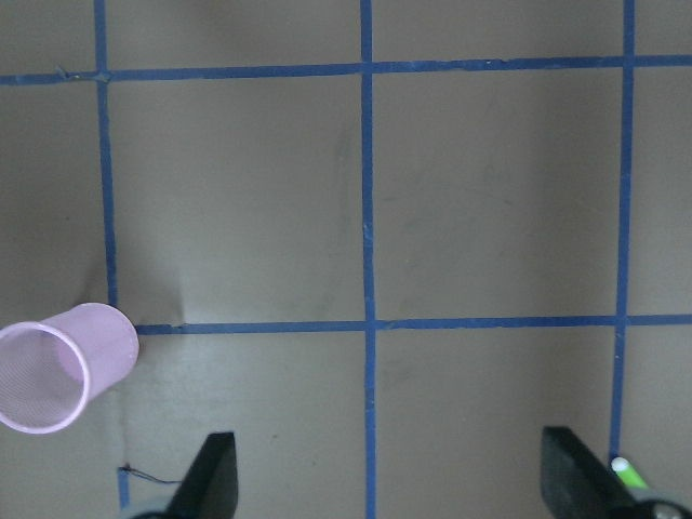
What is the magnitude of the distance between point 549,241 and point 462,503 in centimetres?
27.2

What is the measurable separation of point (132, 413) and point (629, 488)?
48.9 centimetres

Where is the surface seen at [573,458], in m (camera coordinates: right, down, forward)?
(0.056, 0.049, 0.124)

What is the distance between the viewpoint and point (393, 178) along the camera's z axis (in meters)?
0.469

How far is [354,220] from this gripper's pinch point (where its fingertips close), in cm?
32.7

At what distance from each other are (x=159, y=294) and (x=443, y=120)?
0.314 m

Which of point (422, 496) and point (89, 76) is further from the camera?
point (422, 496)

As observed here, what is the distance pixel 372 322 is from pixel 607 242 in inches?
9.18

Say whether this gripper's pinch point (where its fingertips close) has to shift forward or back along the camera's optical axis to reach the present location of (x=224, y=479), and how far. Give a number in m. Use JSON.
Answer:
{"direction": "back", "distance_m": 0.029}

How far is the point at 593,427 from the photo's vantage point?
49.0cm

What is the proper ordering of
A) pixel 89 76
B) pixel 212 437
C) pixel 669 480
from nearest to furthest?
pixel 212 437, pixel 89 76, pixel 669 480

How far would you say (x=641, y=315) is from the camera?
1.570 feet

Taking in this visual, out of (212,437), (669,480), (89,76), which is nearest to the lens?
(212,437)

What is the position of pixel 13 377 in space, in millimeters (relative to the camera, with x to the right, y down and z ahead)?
(-280, 99, 418)

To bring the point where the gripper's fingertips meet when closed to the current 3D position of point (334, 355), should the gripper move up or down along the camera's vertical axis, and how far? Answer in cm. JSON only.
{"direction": "down", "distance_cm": 3.5}

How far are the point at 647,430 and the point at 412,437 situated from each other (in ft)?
0.753

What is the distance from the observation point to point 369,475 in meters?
0.498

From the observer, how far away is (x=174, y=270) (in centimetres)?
47.9

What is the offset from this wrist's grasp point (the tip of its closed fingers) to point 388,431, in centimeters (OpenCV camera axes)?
(2.8, 11.1, 33.3)

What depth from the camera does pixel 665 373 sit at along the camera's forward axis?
48.4cm

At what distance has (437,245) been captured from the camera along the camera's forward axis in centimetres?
47.5

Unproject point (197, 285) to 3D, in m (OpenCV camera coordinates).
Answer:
(-0.144, 0.025, 0.481)

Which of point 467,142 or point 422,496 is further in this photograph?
point 422,496

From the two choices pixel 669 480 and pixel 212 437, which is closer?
pixel 212 437

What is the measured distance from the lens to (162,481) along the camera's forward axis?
501 millimetres

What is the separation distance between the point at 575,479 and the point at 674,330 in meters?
0.439

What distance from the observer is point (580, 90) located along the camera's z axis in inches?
18.05
